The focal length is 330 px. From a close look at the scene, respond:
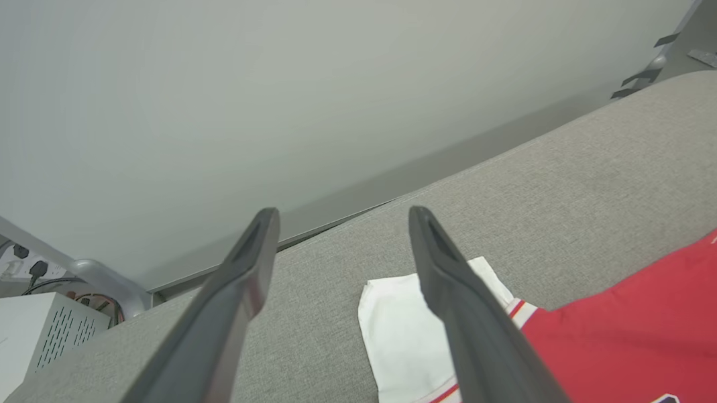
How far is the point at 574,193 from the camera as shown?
1.266 ft

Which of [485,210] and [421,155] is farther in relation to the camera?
[421,155]

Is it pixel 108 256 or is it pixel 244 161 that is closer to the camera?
pixel 244 161

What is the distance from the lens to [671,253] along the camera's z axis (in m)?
0.33

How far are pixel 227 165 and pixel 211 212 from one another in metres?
0.11

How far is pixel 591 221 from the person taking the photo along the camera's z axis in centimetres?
35.7

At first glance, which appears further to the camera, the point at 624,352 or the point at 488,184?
the point at 488,184

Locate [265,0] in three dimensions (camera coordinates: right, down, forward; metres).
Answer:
(-0.095, -0.209, 0.325)

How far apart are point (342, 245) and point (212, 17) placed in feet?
0.90

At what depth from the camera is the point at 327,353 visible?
28.7cm

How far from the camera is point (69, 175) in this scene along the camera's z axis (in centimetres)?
38.1

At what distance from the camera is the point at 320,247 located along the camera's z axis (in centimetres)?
36.8

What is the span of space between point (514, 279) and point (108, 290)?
648 mm

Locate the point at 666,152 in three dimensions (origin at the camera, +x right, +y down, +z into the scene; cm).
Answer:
(38.1, -6.1, 41.9)

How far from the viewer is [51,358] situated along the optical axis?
0.51 m

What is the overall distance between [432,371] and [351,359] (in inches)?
2.65

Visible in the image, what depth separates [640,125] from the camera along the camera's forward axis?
1.511 feet

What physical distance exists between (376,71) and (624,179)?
1.065 feet

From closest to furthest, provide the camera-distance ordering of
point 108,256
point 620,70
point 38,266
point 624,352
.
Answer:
point 624,352, point 108,256, point 620,70, point 38,266

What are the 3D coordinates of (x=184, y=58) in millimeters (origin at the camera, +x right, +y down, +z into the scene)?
(-188, -156, 334)

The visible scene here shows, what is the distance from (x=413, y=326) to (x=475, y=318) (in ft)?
0.79

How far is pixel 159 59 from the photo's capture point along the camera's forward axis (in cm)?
32.5

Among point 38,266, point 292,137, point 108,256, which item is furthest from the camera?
point 38,266
